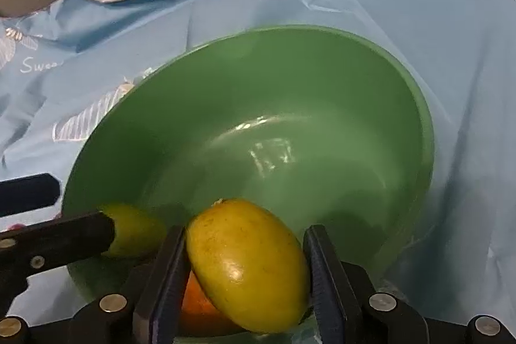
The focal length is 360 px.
What's the camera's distance to the green bowl located at column 304, row 122? -> 265 mm
Looking at the yellow-green fruit located at column 249, row 262, how wide is it? -> 31 mm
What's the as-the-crow-flies distance from the yellow-green fruit located at column 249, row 262 to the green bowl located at column 304, row 122? -> 182 mm
